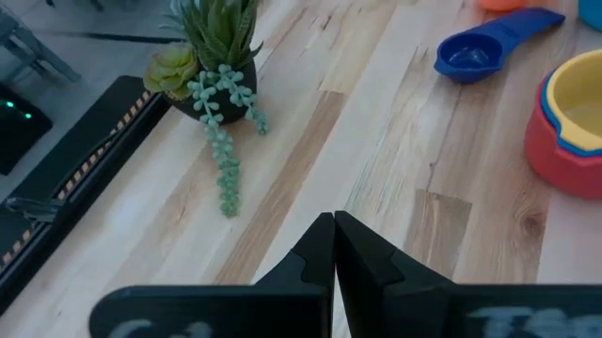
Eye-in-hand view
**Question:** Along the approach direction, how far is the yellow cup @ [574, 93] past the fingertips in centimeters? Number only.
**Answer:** 11.2

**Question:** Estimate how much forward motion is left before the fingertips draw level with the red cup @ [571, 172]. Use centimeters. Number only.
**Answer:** 7.0

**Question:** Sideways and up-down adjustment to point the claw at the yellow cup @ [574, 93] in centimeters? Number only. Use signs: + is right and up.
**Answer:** 17.0, 3.6

